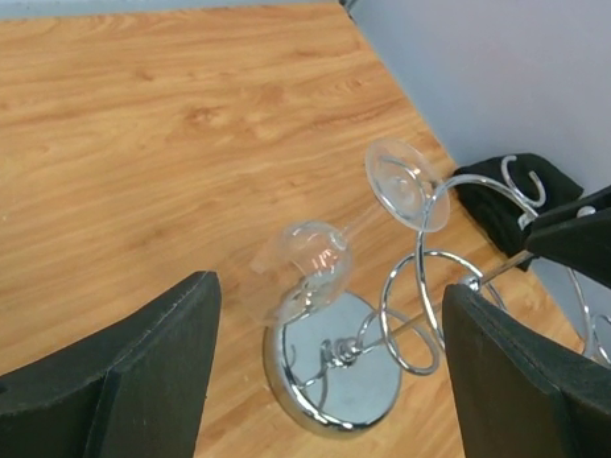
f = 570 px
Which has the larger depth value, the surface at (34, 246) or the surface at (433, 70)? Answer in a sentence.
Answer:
Of the surface at (34, 246) and the surface at (433, 70), the more distant from the viewpoint is the surface at (433, 70).
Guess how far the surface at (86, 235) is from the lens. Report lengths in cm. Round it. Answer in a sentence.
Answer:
The distance between the lens and the surface at (86, 235) is 49 centimetres.
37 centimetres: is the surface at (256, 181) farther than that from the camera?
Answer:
Yep.
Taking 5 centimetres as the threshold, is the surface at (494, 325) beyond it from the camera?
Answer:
Yep.
